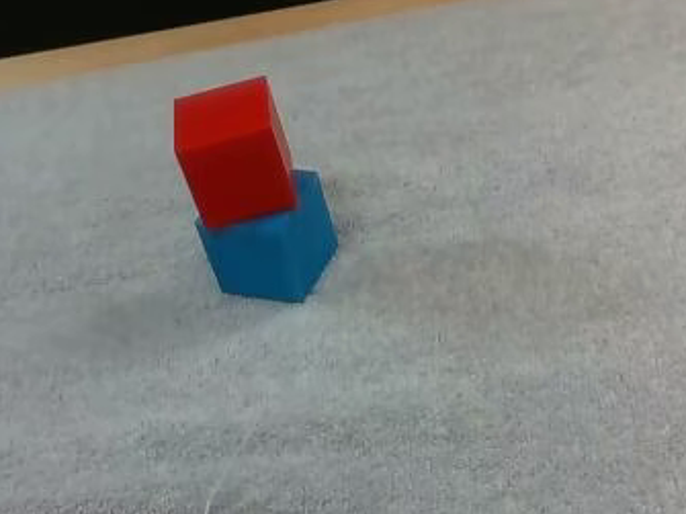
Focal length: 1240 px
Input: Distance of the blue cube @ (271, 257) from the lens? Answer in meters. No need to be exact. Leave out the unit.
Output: 0.51
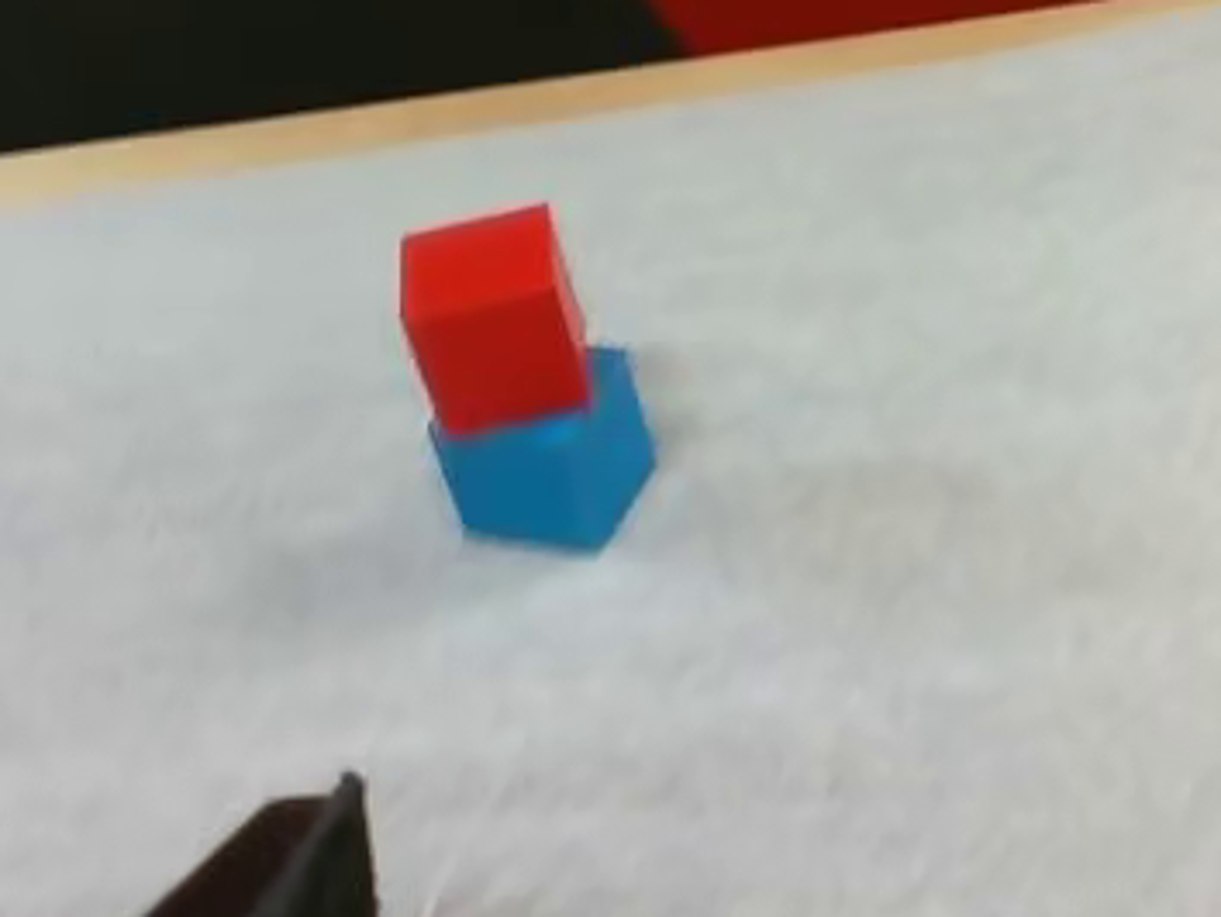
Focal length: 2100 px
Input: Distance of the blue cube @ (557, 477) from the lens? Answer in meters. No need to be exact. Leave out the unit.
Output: 0.52
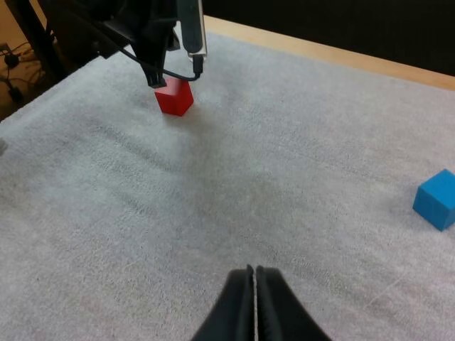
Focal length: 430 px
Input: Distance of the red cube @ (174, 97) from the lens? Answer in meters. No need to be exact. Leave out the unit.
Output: 0.63
